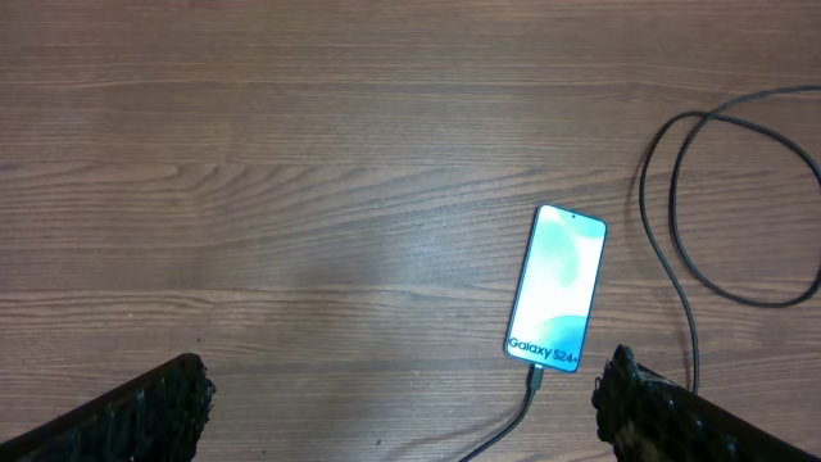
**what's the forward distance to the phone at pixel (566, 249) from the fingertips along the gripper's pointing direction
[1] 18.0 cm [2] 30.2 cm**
2

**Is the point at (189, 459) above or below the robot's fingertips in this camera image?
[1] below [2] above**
1

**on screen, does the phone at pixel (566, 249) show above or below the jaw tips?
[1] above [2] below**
1

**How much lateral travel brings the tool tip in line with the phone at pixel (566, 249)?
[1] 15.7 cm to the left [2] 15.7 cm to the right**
2

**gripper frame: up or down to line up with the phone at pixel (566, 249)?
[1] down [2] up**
1

